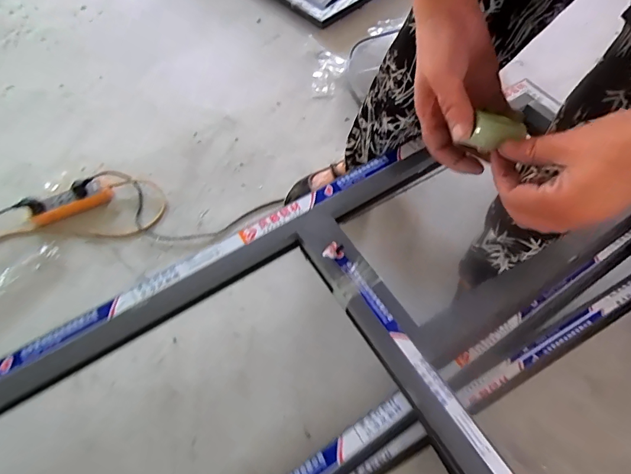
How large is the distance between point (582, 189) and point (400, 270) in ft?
2.083

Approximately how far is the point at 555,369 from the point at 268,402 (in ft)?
1.932

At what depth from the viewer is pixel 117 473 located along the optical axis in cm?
80.6

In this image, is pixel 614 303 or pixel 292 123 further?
pixel 292 123

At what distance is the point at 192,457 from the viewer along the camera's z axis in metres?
0.746

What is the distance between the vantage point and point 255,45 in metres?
1.379

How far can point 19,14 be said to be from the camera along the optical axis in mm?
1469

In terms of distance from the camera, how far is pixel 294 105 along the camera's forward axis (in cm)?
121.5

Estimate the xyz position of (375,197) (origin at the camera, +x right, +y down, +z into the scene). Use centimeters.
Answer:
(12.4, -8.2, 84.5)

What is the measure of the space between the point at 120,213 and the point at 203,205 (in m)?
0.211

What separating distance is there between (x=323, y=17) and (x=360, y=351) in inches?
42.90

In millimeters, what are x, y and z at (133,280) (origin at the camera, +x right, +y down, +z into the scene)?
(-424, 102, 941)

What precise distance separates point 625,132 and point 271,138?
97.4 centimetres

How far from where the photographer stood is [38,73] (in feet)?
4.189

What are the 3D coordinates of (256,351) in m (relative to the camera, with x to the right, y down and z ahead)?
(-0.123, 0.240, 0.851)

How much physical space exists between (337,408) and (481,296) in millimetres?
358

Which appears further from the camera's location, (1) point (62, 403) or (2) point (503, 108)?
(1) point (62, 403)

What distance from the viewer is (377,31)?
1357 millimetres

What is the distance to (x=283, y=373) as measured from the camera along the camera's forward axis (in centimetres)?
84.6

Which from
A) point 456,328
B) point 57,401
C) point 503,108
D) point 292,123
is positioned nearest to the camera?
point 503,108

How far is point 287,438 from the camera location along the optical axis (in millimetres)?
793

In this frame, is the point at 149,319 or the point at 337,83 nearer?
the point at 149,319

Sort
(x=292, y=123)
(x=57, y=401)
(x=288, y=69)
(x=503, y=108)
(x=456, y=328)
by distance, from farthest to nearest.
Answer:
(x=288, y=69) → (x=292, y=123) → (x=57, y=401) → (x=456, y=328) → (x=503, y=108)
